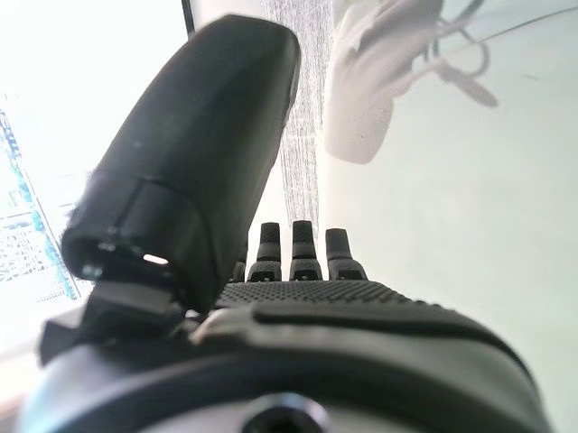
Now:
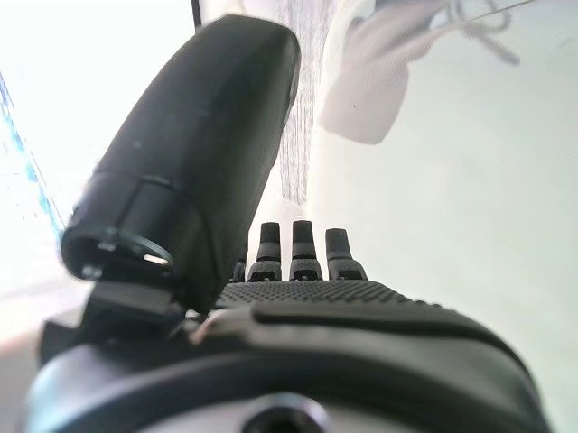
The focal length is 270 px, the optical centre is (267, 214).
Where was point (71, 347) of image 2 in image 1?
on the gripper
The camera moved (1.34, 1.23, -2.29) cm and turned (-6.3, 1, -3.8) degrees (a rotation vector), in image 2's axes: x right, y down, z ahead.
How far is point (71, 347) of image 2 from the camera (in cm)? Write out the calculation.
Match in image 1: it moves with the camera, so can't triangulate
Depth ≈ 5.2 cm
